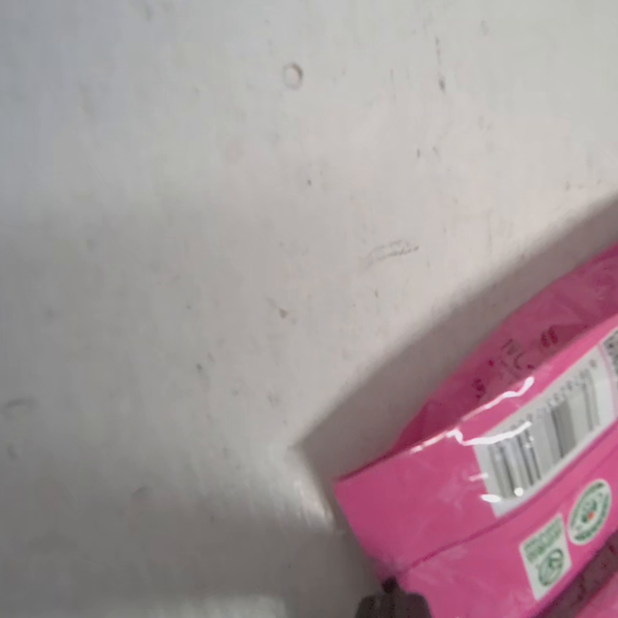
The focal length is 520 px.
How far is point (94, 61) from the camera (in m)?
0.069
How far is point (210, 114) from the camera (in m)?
0.077
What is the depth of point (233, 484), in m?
0.085
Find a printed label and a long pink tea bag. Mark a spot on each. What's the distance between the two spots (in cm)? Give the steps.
Printed label: pixel (593, 508), depth ≈ 11.7 cm
Long pink tea bag: pixel (582, 357), depth ≈ 10.5 cm
Difference in the image plane ≈ 3.4 cm
Depth difference = 11.7 − 10.5 = 1.2 cm
Total distance = √(difference in the image plane² + depth difference²) = √(3.4² + 1.2²) = 3.6 cm
